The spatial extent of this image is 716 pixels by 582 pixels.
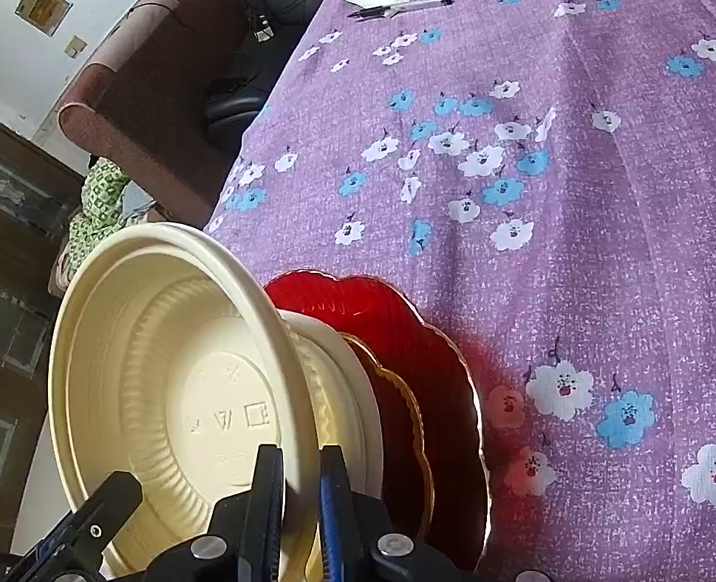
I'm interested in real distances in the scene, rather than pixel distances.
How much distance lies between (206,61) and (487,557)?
157.7 centimetres

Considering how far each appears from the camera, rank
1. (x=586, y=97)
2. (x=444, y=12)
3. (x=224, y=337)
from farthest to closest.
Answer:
(x=444, y=12) → (x=586, y=97) → (x=224, y=337)

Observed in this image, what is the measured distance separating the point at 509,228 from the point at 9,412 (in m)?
3.181

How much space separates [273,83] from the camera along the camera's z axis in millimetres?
1219

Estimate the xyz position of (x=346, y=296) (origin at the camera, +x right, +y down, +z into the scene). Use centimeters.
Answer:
(-0.4, 0.2, 18.5)

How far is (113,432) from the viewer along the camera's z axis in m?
0.173

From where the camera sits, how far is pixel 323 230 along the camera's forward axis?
292 mm

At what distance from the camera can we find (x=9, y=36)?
1.757 meters

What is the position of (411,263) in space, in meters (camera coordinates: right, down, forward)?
(0.028, -0.014, 0.232)

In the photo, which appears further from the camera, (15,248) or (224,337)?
(15,248)

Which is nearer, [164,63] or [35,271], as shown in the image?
[164,63]

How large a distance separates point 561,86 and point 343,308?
7.55 inches

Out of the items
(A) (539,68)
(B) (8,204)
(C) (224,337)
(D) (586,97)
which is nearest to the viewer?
(C) (224,337)

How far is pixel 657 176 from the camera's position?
17.8 centimetres

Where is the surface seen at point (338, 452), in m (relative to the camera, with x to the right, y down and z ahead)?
(-0.004, 0.041, 0.110)

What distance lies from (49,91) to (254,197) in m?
2.863

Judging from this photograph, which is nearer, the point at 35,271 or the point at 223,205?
the point at 223,205

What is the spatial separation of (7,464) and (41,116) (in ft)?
7.841

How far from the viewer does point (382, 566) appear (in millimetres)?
69

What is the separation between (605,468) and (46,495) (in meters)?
2.866

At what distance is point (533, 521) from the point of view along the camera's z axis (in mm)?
140

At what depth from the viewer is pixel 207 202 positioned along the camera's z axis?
136.4 centimetres

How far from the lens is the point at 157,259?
0.484 ft
